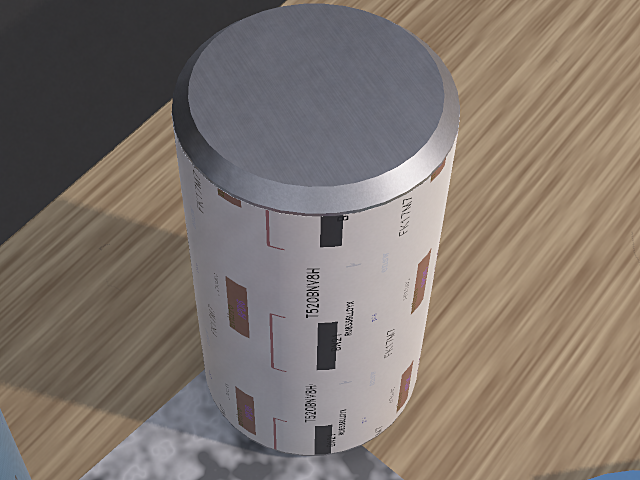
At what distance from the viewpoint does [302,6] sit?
268 mm

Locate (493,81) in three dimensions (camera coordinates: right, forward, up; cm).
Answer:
(6.7, 42.6, 6.1)

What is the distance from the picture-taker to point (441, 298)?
1.197ft

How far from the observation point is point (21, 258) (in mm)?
372

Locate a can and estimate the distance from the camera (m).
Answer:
[313,218], 0.236 m

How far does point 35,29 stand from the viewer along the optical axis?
709 mm

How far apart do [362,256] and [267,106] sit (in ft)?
0.13

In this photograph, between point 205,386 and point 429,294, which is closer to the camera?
point 429,294

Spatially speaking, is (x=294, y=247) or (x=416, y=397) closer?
(x=294, y=247)

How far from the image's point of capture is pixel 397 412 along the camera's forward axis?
329 mm

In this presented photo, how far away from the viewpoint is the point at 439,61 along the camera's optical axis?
0.855ft

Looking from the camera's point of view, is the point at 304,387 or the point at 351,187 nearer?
the point at 351,187

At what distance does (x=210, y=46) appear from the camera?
0.26 meters

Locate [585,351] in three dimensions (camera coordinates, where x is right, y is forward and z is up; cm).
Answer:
(8.5, 35.4, -3.6)

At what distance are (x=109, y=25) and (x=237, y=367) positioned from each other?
0.52 meters

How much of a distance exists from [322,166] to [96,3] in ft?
1.80

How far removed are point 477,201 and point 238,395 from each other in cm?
12.5

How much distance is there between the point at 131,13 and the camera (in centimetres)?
78.4
